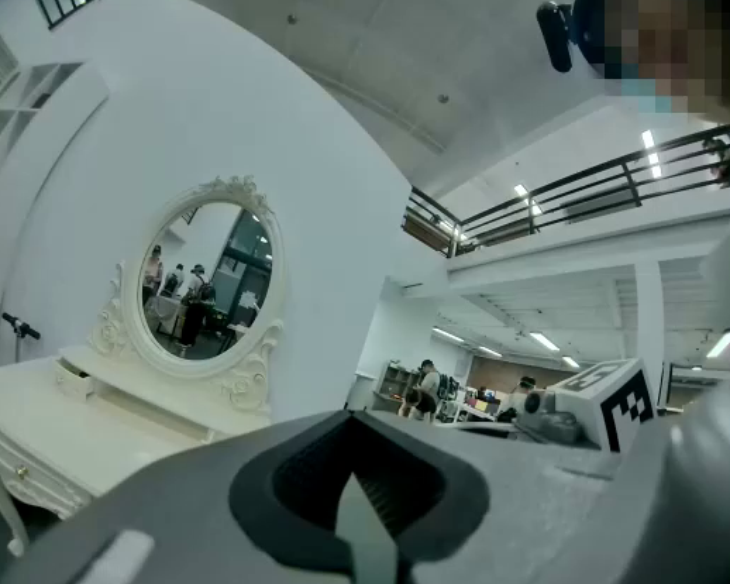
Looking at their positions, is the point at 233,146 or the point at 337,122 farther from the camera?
the point at 337,122

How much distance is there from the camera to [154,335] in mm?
508

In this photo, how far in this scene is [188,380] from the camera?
0.510 meters

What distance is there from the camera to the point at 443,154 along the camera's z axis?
3.589 m

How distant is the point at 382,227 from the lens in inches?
36.57

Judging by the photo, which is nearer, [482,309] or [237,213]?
[237,213]

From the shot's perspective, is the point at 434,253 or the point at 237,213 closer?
the point at 237,213

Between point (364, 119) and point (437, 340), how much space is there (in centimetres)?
472.5

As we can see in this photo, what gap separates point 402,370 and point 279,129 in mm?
3720

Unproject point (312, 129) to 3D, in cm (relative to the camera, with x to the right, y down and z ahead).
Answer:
(-22.4, -73.7, 81.7)

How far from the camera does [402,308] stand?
3773mm

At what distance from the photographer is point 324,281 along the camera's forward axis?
0.791 metres

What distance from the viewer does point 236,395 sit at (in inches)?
22.32

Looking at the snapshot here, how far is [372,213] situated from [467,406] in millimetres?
5362

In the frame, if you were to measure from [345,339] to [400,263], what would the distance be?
2.339 metres

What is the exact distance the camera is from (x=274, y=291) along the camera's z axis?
2.127ft

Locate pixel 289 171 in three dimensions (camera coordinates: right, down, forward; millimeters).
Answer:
(-291, -484, 759)

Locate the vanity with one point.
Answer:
(50,421)
